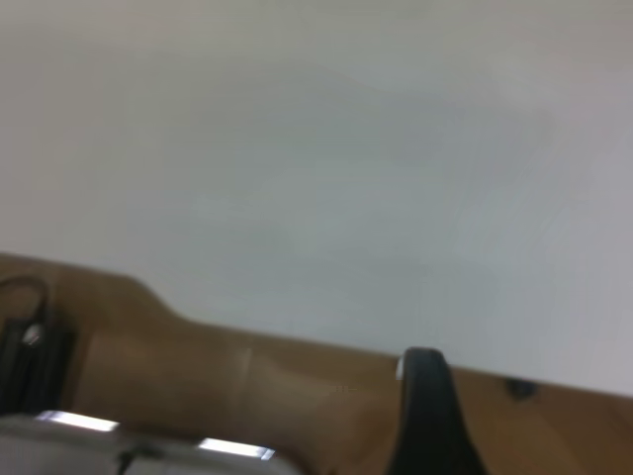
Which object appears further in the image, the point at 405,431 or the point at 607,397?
the point at 607,397

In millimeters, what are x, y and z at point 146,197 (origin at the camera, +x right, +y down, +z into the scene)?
(-117, -32, 432)

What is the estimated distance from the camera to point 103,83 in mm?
449

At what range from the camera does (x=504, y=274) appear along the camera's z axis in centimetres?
41.6

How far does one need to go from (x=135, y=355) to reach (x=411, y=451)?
0.352 meters

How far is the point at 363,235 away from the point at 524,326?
12.5 centimetres

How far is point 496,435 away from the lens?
0.401 meters

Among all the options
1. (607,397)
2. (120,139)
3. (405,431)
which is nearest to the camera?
(405,431)

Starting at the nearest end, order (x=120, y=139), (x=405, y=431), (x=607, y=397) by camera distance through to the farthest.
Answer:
1. (x=405, y=431)
2. (x=607, y=397)
3. (x=120, y=139)

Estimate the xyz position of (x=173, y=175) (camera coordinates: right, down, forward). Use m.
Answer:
(-0.099, -0.048, 0.435)

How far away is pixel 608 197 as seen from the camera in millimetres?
425

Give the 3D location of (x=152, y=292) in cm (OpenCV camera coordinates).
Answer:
(-11.0, 3.5, 41.8)

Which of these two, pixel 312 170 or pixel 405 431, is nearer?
pixel 405 431

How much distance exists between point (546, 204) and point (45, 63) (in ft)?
1.247

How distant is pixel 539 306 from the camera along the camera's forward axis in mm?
411

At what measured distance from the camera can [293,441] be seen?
0.399 m

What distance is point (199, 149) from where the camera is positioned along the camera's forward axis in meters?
0.438

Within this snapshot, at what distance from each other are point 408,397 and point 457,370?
0.316 metres

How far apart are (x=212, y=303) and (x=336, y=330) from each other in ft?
0.288

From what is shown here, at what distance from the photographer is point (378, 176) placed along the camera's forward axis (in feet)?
1.415

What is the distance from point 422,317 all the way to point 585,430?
0.418 feet

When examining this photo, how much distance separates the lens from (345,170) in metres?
0.433

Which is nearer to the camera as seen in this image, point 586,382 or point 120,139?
point 586,382
